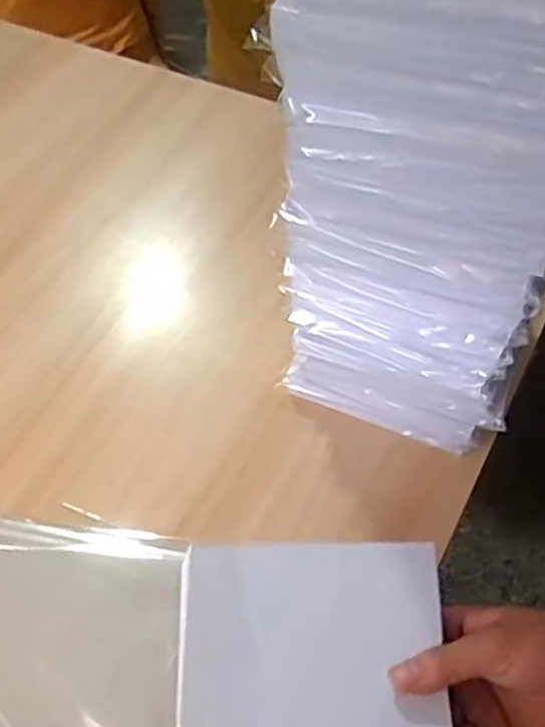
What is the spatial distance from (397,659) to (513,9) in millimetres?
338

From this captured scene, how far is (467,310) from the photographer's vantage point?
435 mm

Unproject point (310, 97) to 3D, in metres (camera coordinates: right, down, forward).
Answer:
(0.019, -0.127, 0.359)

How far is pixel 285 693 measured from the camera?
0.414 m

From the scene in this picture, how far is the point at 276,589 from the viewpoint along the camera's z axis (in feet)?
1.439

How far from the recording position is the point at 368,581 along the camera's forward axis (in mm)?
442

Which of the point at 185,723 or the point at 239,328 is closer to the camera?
the point at 185,723

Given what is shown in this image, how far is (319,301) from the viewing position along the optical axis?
492mm

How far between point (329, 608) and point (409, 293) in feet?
0.634

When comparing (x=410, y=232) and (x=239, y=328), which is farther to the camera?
(x=239, y=328)

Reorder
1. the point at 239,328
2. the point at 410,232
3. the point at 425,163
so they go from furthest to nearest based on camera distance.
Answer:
the point at 239,328 → the point at 410,232 → the point at 425,163

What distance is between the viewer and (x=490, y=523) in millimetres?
1401

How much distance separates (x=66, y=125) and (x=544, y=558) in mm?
1098

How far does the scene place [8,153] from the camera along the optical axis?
0.852 meters

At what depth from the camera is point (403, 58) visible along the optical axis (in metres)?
0.319

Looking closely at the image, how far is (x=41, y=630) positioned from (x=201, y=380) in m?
0.235

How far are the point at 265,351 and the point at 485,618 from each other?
0.972 ft

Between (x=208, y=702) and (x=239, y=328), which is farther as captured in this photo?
(x=239, y=328)

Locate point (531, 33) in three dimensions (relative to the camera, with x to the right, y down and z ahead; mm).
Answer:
(100, -127, 284)

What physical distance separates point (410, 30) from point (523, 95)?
2.16 inches

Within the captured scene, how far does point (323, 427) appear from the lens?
23.47 inches

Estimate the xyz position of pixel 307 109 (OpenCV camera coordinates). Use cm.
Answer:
(1.8, -12.4, 36.6)

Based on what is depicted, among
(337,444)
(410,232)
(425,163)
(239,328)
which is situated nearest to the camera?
(425,163)
